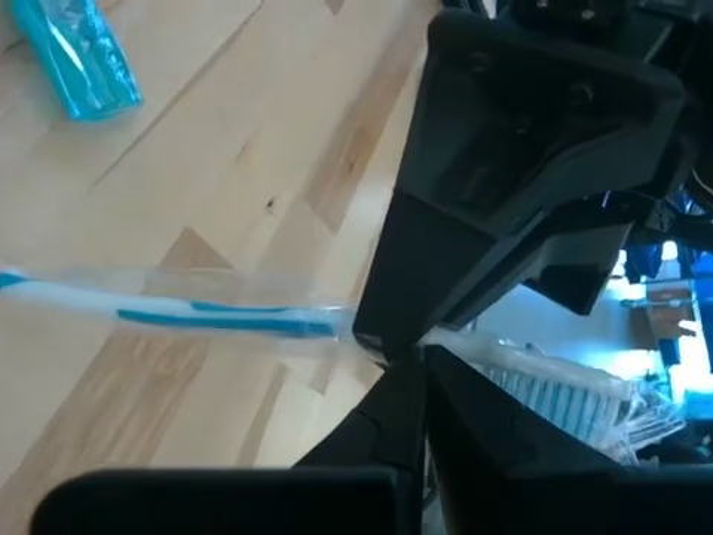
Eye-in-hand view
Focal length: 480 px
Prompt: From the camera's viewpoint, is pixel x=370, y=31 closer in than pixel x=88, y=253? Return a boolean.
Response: false

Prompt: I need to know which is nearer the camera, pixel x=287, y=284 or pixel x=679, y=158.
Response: pixel x=679, y=158

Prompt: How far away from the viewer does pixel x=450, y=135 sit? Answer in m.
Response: 0.117 meters

